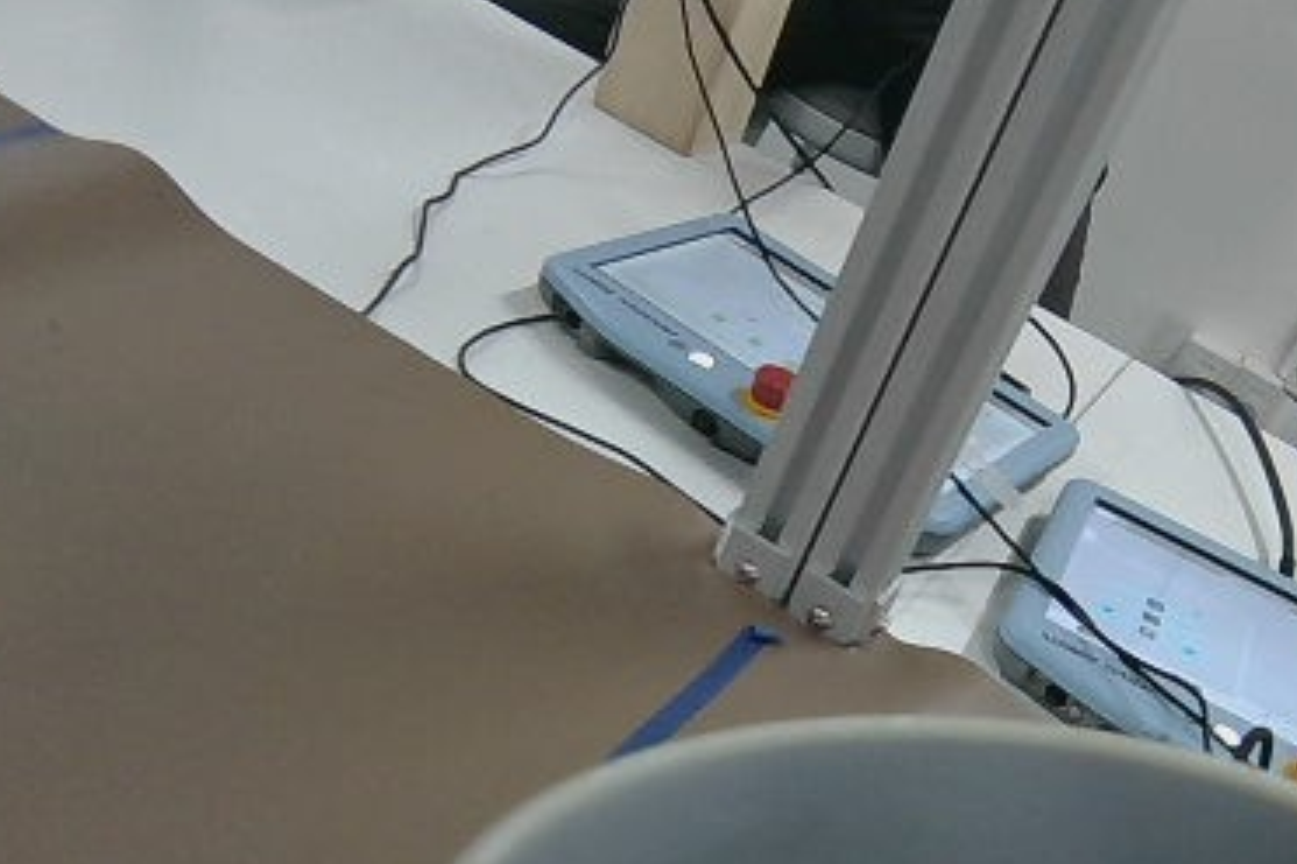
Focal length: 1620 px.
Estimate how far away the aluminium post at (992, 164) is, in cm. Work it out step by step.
Actual size: about 6.3 cm
Endpoints: (907, 123), (1083, 209)
Size in pixels = sqrt((1083 - 907)^2 + (209 - 123)^2) = 196 px
Depth = focal length * actual size / size in pixels = 1620 * 6.3 / 196 = 52.1 cm
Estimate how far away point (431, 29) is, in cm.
128.0
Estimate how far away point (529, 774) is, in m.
0.504
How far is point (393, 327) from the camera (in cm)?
90.0
